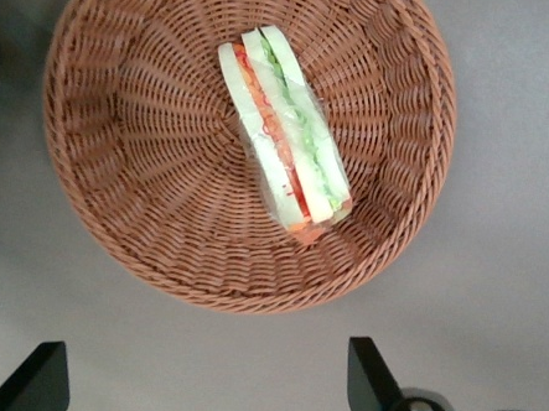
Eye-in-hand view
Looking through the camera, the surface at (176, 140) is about 15.1 inches away.
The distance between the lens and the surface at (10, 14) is 14.8 inches.
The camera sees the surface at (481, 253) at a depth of 16.2 inches.
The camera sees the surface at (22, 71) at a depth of 15.4 inches.
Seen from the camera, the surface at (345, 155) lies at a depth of 14.8 inches.
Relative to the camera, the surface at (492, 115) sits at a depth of 14.7 inches.
